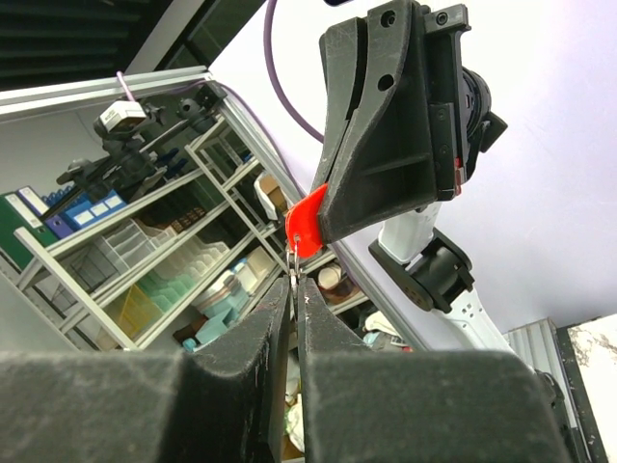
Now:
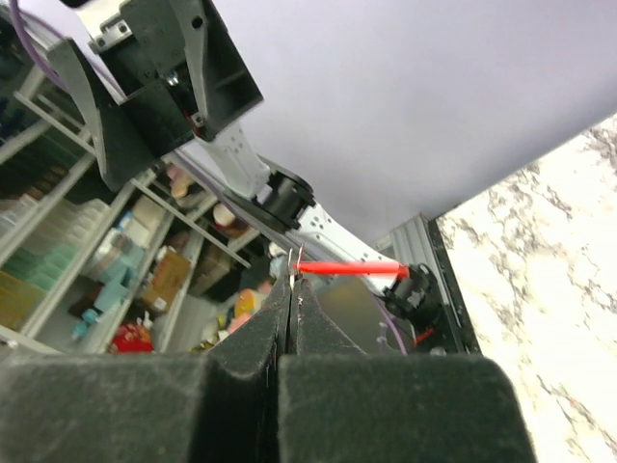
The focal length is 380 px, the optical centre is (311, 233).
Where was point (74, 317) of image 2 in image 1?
[176, 342]
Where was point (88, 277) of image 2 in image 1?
[196, 308]
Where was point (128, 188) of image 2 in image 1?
[249, 237]
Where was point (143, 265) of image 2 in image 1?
[245, 309]
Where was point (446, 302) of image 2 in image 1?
[574, 425]
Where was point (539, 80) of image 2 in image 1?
out of view
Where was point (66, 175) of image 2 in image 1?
[204, 216]
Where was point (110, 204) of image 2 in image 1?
[231, 247]
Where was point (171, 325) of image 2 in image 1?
hidden
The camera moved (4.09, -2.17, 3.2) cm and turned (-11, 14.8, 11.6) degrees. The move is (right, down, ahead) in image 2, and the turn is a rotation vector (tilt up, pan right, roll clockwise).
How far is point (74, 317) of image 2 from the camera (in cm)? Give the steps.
Match in image 1: (176, 342)
Lens distortion: small
Corrected for the turn = (176, 342) rotated by (11, -14.8, -11.6) degrees = (82, 312)
Shift in x = 82 - 74 = 8 px, too small to triangulate
Estimated depth ~ 223.0 cm
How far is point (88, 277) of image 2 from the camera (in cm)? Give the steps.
Match in image 1: (196, 308)
Lens distortion: small
Corrected for the turn = (196, 308) rotated by (11, -14.8, -11.6) degrees = (95, 272)
Shift in x = 95 - 88 = 7 px, too small to triangulate
Estimated depth ~ 228.0 cm
